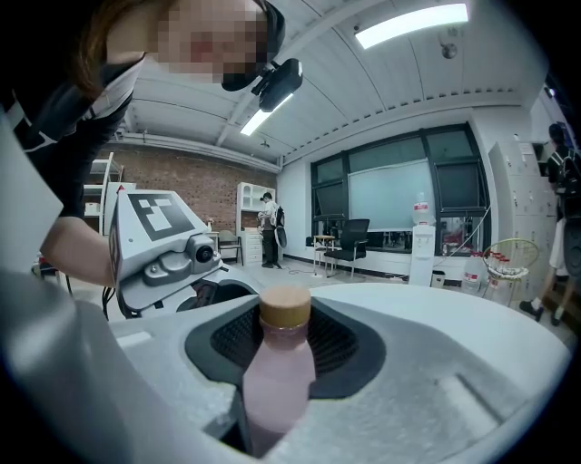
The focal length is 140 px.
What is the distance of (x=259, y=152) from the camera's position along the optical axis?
11.170 ft

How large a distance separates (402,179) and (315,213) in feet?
6.744

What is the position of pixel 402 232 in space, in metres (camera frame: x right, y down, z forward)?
(2.017, 0.056, 2.015)

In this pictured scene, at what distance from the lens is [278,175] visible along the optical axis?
3.979 metres

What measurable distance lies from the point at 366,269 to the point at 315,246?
101.8cm

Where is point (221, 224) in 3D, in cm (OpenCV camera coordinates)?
(-157.2, -11.8, 305.2)

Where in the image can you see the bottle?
[274, 380]

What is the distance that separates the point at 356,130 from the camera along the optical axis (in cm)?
215.5

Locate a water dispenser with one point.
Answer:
[421, 239]

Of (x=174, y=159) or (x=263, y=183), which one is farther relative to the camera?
(x=263, y=183)

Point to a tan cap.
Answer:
(286, 309)

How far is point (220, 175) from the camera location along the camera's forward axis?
116.77 inches

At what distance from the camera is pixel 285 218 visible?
12.209ft

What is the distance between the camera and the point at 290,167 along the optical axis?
11.928 ft

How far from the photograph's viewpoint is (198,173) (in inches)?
103.21

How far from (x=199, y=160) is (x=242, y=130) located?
1388mm

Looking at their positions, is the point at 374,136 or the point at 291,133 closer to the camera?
the point at 374,136

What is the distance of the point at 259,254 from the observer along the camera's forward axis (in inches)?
116.97

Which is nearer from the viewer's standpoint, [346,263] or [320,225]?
[346,263]

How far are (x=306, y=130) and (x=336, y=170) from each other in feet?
3.801
